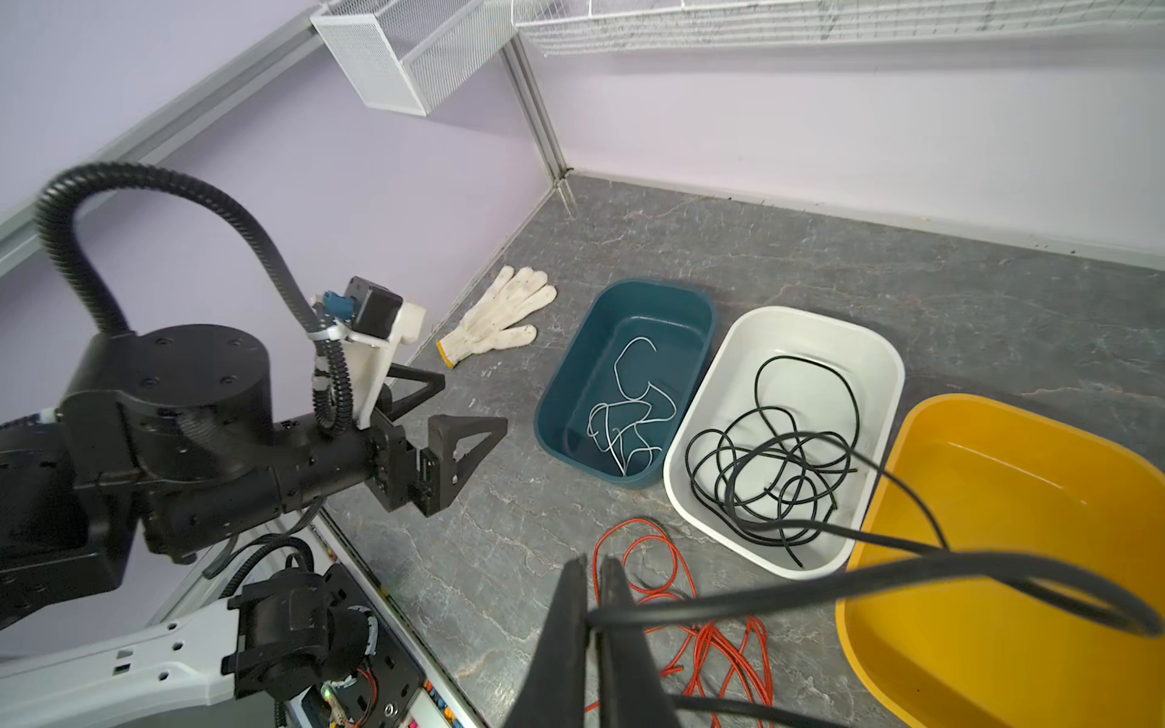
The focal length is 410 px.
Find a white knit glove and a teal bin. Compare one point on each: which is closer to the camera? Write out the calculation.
White knit glove: at (519, 292), depth ≈ 69.4 cm
Teal bin: at (661, 312), depth ≈ 55.7 cm
Compare the depths: 55.7 < 69.4
Closer: teal bin
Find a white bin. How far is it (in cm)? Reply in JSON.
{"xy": [774, 329], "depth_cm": 46.6}
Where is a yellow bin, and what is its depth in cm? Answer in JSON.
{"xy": [965, 653], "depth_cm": 31.5}
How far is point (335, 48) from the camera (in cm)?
50.0
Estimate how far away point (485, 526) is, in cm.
49.7
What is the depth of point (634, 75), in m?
0.65
